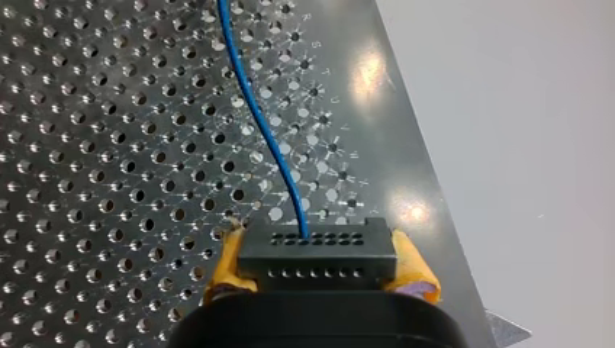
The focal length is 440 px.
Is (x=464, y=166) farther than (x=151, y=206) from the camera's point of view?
Yes

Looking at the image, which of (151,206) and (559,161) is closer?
(151,206)

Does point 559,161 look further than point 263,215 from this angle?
Yes

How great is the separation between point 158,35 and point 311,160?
0.427 feet

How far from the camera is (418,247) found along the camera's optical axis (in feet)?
0.967

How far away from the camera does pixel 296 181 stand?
0.290 metres

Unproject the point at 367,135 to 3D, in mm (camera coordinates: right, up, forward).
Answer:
(40, 35, 297)

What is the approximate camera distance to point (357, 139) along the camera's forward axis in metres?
0.296

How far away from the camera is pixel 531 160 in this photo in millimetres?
311

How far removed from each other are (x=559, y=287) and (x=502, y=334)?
52 millimetres

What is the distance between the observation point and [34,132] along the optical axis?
0.280 meters

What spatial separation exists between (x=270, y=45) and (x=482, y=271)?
21.4 cm

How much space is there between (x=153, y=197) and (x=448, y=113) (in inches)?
8.21

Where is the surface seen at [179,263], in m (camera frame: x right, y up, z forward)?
(-0.085, -0.050, 0.285)

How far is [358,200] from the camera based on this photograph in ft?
0.963

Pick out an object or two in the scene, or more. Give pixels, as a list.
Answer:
- black rectangular connector (316, 261)

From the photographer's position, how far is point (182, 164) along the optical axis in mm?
290

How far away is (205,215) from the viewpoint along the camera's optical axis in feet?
0.934
